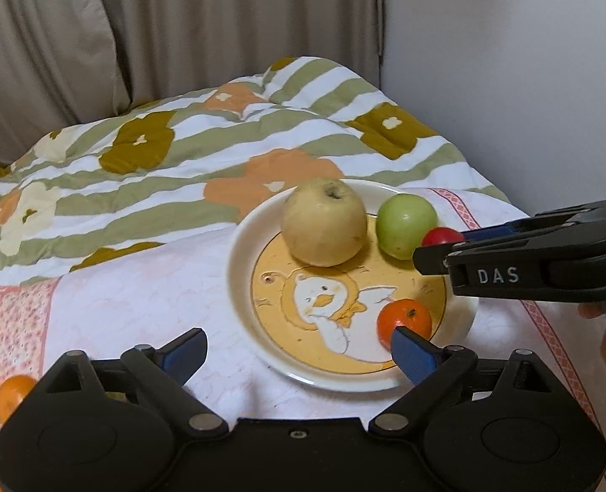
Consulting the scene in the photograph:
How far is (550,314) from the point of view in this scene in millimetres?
221

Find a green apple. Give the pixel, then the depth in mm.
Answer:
(404,225), 239 mm

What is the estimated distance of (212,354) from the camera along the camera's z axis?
0.22 m

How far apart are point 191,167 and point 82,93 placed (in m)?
0.66

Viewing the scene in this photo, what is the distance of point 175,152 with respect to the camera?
712 millimetres

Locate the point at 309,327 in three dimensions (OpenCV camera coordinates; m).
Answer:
(0.005, 0.060, 0.227)

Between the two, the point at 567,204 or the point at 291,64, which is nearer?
the point at 567,204

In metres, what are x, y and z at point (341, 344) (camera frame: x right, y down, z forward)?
(0.027, 0.070, 0.217)

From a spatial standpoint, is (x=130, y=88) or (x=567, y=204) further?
(x=130, y=88)

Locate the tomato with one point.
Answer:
(440,235)

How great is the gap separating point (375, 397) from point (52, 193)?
3.014 feet

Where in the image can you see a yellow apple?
(324, 223)

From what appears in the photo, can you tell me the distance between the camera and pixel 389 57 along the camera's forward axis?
1.10m

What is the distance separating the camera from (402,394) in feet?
0.64

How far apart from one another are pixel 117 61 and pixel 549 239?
3.837 ft

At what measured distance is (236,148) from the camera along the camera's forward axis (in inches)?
27.63

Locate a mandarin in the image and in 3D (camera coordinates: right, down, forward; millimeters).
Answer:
(404, 314), at (67, 45, 197)

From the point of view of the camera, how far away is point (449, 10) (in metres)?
0.69

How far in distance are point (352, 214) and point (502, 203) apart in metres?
0.21

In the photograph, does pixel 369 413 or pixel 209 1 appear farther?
pixel 209 1

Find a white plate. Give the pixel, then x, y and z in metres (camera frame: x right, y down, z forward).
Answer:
(240,279), at (-0.049, 0.026, 0.243)

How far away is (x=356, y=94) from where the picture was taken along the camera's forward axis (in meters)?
0.85
